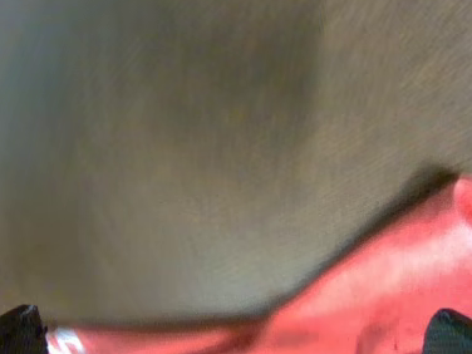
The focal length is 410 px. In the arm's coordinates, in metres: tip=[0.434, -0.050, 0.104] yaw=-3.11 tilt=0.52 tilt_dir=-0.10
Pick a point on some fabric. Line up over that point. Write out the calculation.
Fabric: at (466, 256)
Spot straight below the gripper: (358, 178)
Gap right in the image: about 0.048 m
Gap up in the image: about -0.022 m
Image right, in the arm's axes = (cos(yaw), sin(yaw)) = (cos(-3.11), sin(-3.11)) = (-1.000, -0.032)
Image up, in the arm's axes = (-sin(yaw), cos(yaw)) = (0.032, -1.000)
Move = gap right * image right + gap up * image up = 0.048 * (-1.000, -0.032) + (-0.022) * (0.032, -1.000) = (-0.049, 0.020) m
Goal = tip + move = (0.434, -0.050) + (-0.049, 0.020) = (0.385, -0.030) m
Length of the move = sqrt((-0.049)^2 + 0.020^2) = 0.053 m
Lined up before the move (within 0.02 m)? 0.053 >= 0.02, so no
